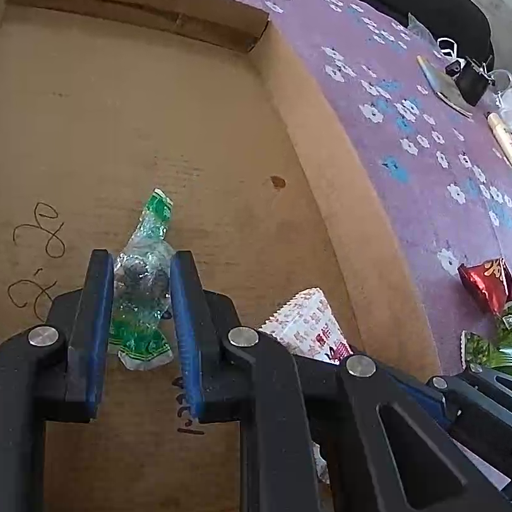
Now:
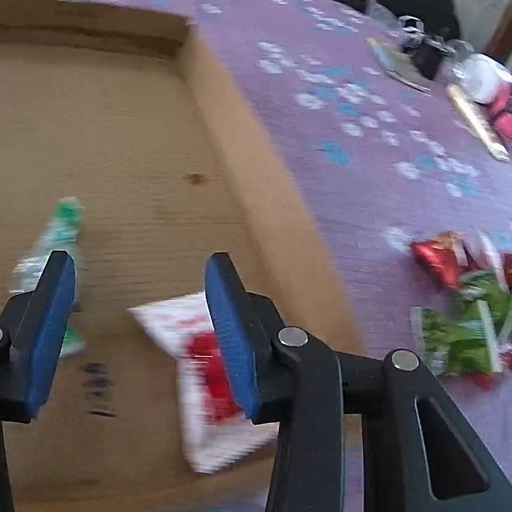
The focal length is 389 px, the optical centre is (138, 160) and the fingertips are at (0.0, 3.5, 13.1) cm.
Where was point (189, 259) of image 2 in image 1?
[270, 266]
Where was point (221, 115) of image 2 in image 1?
[301, 117]
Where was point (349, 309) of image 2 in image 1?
[424, 328]
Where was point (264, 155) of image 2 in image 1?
[346, 163]
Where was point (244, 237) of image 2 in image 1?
[322, 246]
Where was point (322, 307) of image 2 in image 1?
[399, 325]
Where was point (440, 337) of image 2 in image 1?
[483, 361]
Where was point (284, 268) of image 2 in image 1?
[361, 282]
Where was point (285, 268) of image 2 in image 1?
[361, 282]
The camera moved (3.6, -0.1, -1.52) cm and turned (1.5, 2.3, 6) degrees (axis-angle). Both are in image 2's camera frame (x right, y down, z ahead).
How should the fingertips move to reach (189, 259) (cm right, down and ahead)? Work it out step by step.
Match in image 1: (270, 266)
Lens distortion: too large to triangulate
Depth by eye ≈ 18.4 cm
Right of the camera = (x − centre x) × depth ÷ focal length = (189 − 138) × 18.4 ÷ 389 = 2.4 cm
Down from the camera = (y − centre y) × depth ÷ focal length = (259 − 160) × 18.4 ÷ 389 = 4.7 cm
Offset = (right, down, depth) − fingertips = (2.4, 4.7, 18.4) − (0.0, 3.5, 13.1) = (2.4, 1.2, 5.3) cm
Would the fingertips close on that exact spot? no
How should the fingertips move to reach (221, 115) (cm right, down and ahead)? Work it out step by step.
Match in image 1: (301, 117)
Lens distortion: too large to triangulate
Depth by eye ≈ 25.4 cm
Right of the camera = (x − centre x) × depth ÷ focal length = (221 − 138) × 25.4 ÷ 389 = 5.4 cm
Down from the camera = (y − centre y) × depth ÷ focal length = (115 − 160) × 25.4 ÷ 389 = -2.9 cm
Offset = (right, down, depth) − fingertips = (5.4, -2.9, 25.4) − (0.0, 3.5, 13.1) = (5.4, -6.4, 12.3) cm
Would the fingertips close on that exact spot? no
